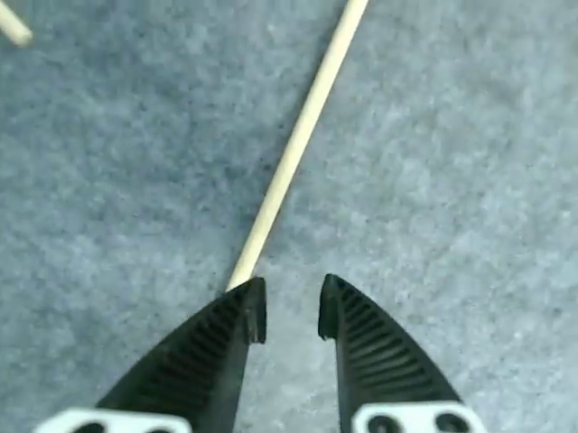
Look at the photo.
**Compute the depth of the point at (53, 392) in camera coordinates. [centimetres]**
about 13.8 centimetres

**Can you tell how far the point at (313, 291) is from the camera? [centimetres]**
about 14.2 centimetres

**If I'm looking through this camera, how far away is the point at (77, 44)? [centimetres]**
about 11.8 centimetres

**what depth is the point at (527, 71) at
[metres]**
about 0.136 metres

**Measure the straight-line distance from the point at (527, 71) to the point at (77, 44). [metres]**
about 0.141 metres

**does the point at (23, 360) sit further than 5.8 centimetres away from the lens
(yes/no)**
yes

